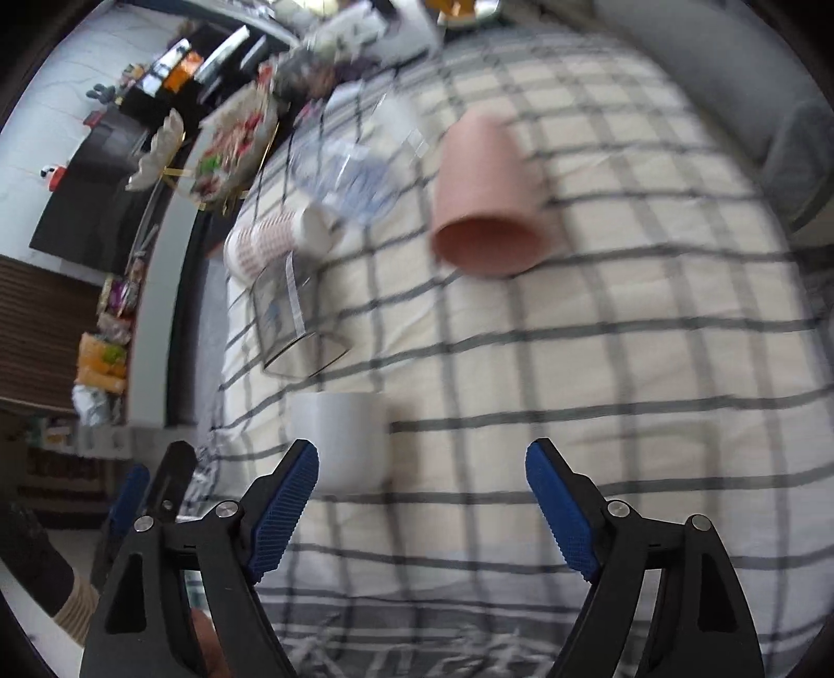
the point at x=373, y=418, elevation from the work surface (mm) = 39
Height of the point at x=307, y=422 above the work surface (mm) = 63
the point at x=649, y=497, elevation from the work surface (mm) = 0
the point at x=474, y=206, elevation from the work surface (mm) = 68
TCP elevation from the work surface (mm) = 79
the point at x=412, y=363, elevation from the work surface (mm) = 0
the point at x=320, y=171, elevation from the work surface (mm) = 54
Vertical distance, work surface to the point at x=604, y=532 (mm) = 116
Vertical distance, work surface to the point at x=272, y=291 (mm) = 52
